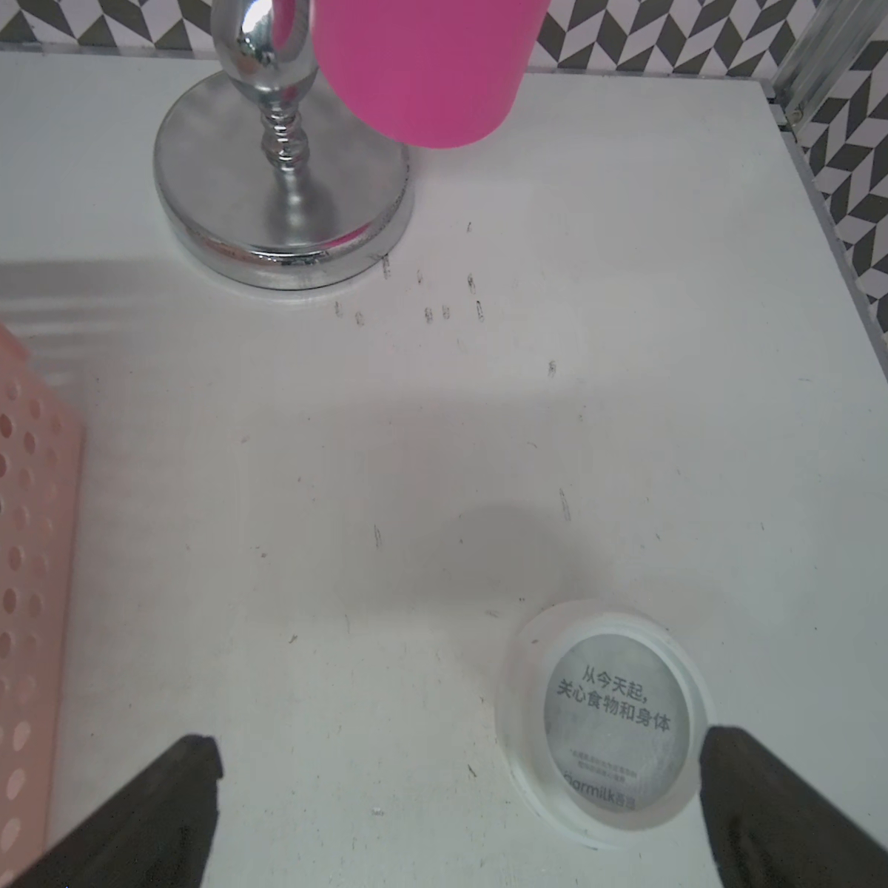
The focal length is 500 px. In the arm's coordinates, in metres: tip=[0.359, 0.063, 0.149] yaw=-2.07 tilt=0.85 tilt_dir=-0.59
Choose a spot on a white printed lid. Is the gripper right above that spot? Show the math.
White printed lid: at (601, 701)
Where the gripper would land: (402, 709)
Offset right in the picture ≈ 0.065 m
Offset up in the picture ≈ 0.006 m
Picture right, in the arm's axes = (cos(yaw), sin(yaw)) = (cos(-2.07), sin(-2.07)) = (-0.479, -0.878)
Picture up, in the arm's axes = (-sin(yaw), cos(yaw)) = (0.878, -0.479)
Move = offset right × picture right + offset up × picture up = 0.065 × (-0.479, -0.878) + 0.006 × (0.878, -0.479) = (-0.026, -0.060) m
Target = tip + move = (0.359, 0.063) + (-0.026, -0.060) = (0.333, 0.003) m
Distance to move = √((-0.026)² + (-0.060)²) = 0.065 m
Lined up (within 0.02 m)? 0.065 ≥ 0.02, so no
